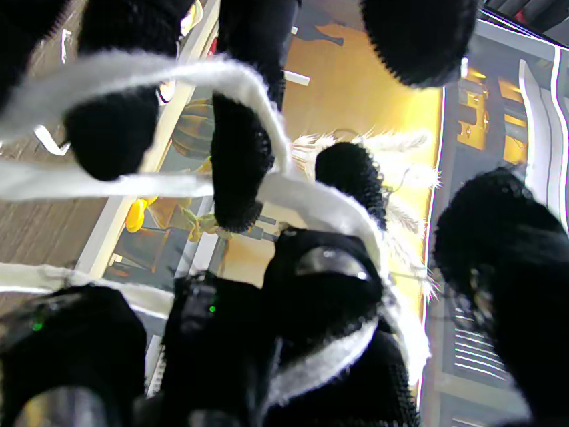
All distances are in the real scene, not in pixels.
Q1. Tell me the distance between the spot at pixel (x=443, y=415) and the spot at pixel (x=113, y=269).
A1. 59.5 cm

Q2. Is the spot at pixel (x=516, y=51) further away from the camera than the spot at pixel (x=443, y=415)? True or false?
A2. true

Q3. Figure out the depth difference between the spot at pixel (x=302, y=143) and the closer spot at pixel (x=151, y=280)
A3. 13.2 cm

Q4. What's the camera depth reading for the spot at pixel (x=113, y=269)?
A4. 49.5 cm

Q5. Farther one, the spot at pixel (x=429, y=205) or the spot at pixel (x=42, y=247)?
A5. the spot at pixel (x=429, y=205)

